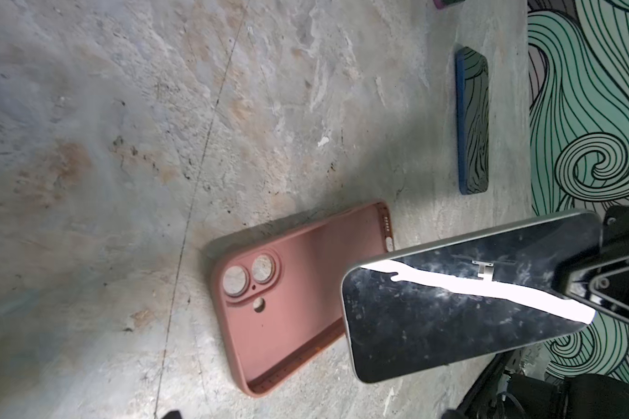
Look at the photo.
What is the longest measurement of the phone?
126 mm

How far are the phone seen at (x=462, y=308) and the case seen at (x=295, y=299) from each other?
95 mm

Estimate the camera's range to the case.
187 mm

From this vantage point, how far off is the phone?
172 mm

